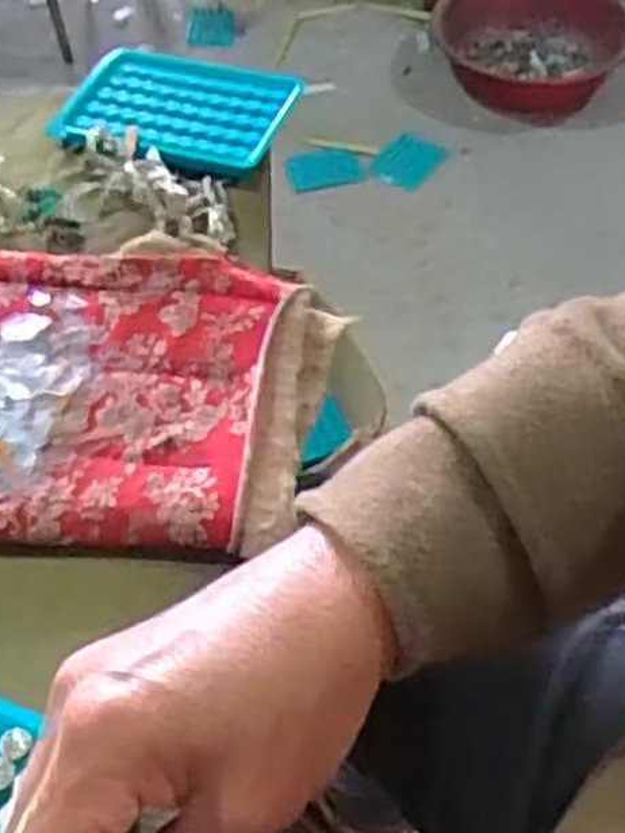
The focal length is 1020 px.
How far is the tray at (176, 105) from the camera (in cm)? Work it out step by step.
Opposite edges: (49, 132), (305, 86)
Actual size ~ 15.6 cm
Apparent size = sqrt((305 - 49)**2 + (132 - 86)**2) = 260 px
Distance = focal length * actual size / apparent size = 1020 * 15.6 / 260 = 61.2 cm
